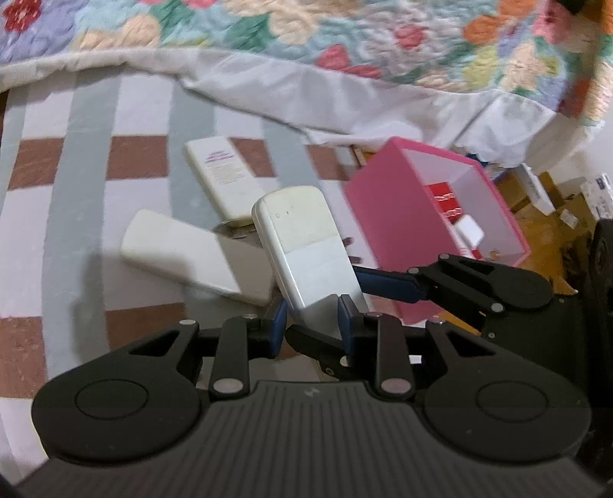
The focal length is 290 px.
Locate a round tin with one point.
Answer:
(234, 232)

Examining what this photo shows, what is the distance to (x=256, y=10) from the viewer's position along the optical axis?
260 mm

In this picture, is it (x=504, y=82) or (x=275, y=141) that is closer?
(x=275, y=141)

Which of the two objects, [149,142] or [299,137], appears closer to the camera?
[149,142]

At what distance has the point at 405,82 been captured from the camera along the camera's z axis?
38.9cm

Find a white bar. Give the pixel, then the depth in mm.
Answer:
[184, 253], 229 mm

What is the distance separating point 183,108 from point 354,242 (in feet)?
0.92

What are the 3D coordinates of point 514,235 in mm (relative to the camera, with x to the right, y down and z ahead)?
(374, -3, 426)

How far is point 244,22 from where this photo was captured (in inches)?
10.49

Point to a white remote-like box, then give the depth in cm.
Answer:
(303,245), 15.9 cm

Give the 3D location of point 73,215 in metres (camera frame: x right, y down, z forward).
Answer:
(-0.224, -0.020, 0.204)

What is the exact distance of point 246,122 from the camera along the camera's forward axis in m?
0.37

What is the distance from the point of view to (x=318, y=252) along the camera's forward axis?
16.2 cm

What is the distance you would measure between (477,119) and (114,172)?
0.70 metres

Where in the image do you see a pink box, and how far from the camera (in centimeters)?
(441, 222), 27.1 centimeters

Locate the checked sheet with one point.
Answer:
[58,192]

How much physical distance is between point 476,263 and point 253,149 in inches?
11.62

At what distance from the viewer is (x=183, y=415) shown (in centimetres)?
4.9

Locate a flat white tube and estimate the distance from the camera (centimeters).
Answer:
[222,176], 28.8 centimeters

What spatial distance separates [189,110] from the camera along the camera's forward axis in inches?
12.63

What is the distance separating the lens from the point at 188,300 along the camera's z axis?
22.7 cm

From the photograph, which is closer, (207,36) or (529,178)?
(207,36)

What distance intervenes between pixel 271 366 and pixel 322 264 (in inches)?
4.93
